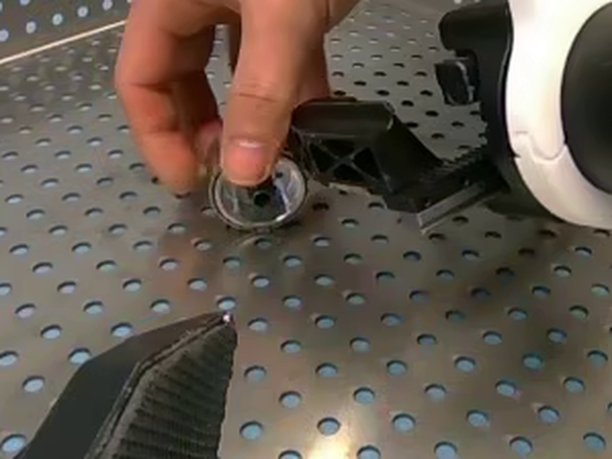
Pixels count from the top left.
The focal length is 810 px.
Prompt: In the actual world, pixel (x=561, y=183) is how far from pixel (x=166, y=406) in m? Round it. Reply in plain English.
Response: Roughly 0.11 meters.

Prompt: camera-to-pixel (x=275, y=425) minus camera-to-pixel (x=561, y=183) in m? Round it. Reply in plain English.
Response: My estimate is 0.04 meters.

Prompt: Along the viewing direction, how far away is pixel (x=166, y=406) in m? Round it. Reply in plain English.
Response: Its depth is about 0.08 meters.

Prompt: How much distance separates the camera from pixel (x=1, y=232) in m? Round it. Reply in plain English.
Response: Depth: 0.28 meters.

Prompt: the depth at pixel (x=492, y=136) in m? Round it. Reply in plain English.
Response: It's 0.18 meters away.

